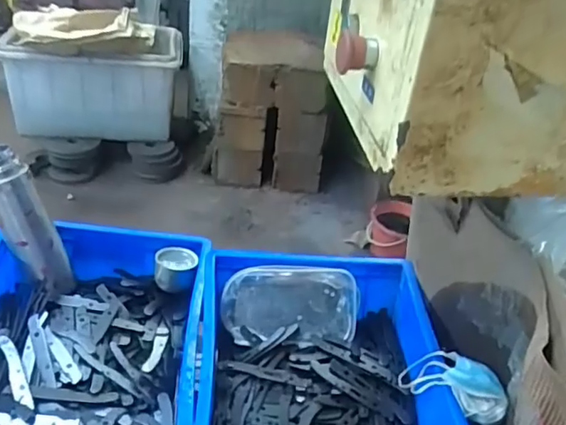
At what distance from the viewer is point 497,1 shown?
378mm

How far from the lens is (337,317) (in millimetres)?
793

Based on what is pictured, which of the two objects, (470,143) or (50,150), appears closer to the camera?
(470,143)

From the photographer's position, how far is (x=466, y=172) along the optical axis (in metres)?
0.464

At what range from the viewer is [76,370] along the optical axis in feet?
2.152

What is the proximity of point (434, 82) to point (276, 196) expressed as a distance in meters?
1.860

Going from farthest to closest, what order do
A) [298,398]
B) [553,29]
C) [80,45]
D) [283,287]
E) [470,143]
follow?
[80,45] → [283,287] → [298,398] → [470,143] → [553,29]

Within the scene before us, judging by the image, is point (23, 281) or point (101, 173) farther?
point (101, 173)

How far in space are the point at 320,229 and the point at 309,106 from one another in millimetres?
493

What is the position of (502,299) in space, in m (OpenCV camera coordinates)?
(0.239, 0.095, 0.603)

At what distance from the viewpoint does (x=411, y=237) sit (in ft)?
2.632

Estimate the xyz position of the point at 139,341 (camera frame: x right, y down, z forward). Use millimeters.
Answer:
(-192, 171, 729)

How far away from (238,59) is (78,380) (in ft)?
6.895

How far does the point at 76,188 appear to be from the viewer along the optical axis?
7.486 feet

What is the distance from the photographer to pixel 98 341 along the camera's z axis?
712mm

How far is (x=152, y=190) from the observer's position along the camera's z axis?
7.443 feet

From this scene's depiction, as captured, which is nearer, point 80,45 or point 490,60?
point 490,60

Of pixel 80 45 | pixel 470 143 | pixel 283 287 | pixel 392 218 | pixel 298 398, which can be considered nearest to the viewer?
pixel 470 143

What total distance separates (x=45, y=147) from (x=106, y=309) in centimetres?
166.2

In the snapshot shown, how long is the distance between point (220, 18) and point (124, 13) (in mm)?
636

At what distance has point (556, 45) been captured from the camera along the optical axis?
0.408 meters

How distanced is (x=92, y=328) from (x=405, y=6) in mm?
554

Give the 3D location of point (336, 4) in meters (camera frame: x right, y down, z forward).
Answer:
(0.063, -0.246, 0.653)
